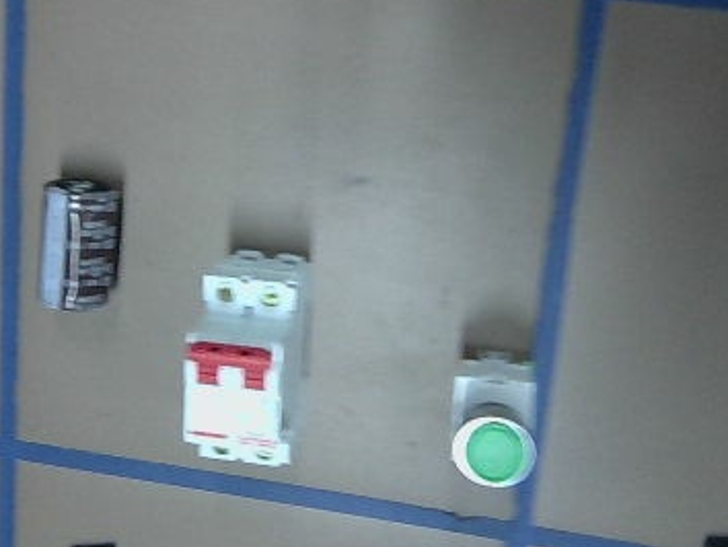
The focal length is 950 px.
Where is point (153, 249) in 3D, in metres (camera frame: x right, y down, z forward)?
(-0.095, -0.011, 0.427)

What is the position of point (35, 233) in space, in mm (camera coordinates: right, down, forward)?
(-150, -18, 431)

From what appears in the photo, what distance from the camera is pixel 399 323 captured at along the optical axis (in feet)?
1.395

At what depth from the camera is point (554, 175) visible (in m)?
0.402

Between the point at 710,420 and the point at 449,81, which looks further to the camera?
the point at 710,420

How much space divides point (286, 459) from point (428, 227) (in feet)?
0.381

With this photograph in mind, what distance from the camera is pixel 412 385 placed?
0.432 metres

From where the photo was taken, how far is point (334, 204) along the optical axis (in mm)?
414

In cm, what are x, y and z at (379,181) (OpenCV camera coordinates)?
(0.7, -4.0, 41.0)

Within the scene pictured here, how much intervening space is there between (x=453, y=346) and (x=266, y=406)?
88 millimetres

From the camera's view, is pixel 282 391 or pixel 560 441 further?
pixel 560 441

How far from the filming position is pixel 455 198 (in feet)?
1.340

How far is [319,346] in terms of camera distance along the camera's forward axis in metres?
0.432

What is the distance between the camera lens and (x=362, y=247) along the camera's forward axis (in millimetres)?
418

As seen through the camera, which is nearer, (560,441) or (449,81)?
(449,81)

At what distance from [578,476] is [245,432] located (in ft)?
0.497

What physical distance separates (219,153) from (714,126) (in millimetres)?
208

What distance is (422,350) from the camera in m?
0.428

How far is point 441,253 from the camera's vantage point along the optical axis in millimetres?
415

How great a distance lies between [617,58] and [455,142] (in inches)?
2.91

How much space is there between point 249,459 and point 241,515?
61 mm
